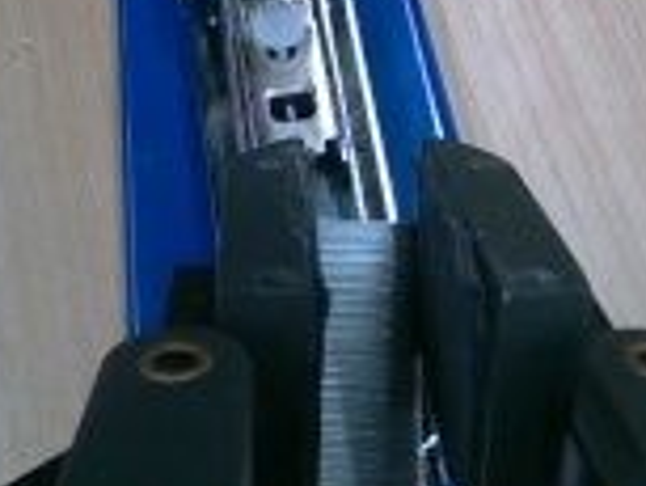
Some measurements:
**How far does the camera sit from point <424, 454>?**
About 3.8 inches

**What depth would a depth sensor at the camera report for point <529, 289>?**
About 3.0 inches

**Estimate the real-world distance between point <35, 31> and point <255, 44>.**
About 2.7 inches

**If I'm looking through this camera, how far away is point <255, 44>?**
About 4.2 inches

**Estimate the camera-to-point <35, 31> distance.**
About 6.3 inches

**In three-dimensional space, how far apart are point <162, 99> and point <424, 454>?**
About 2.9 inches

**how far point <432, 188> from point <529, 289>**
About 0.8 inches

